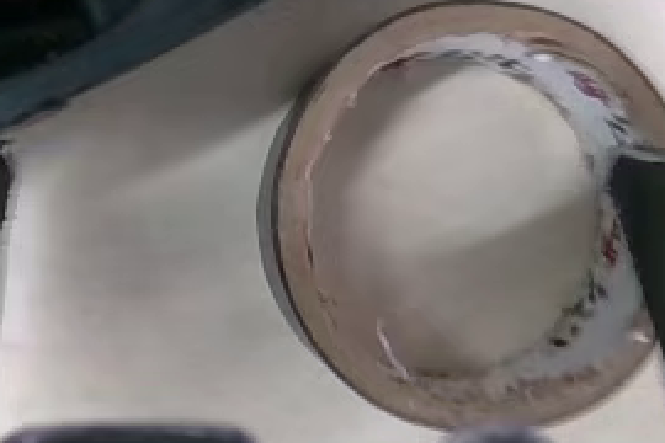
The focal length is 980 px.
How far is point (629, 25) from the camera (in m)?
0.121
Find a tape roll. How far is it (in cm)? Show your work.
Pixel: (594, 348)
Edge pixels: (436, 426), (493, 2)
Size in pixels = sqrt((493 - 436)^2 + (426 - 2)^2) = 428 px
Actual size ≈ 4.8 cm
Distance = focal length * actual size / size in pixels = 980 * 4.8 / 428 = 11.0 cm
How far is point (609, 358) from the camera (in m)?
0.112
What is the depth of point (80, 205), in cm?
11.6
